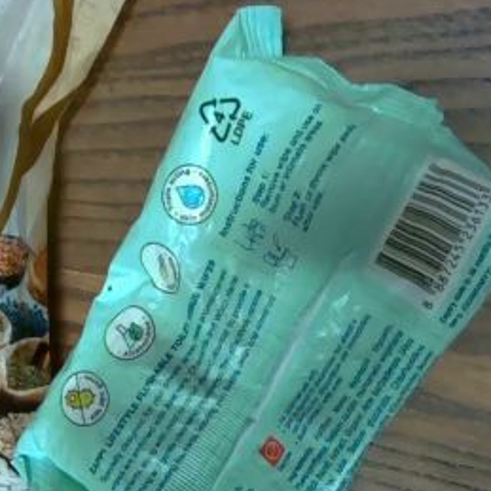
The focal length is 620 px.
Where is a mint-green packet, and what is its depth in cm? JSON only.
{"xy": [270, 366], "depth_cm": 13.5}
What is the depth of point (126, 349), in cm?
14.4
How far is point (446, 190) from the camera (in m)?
0.118
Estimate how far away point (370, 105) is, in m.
0.129
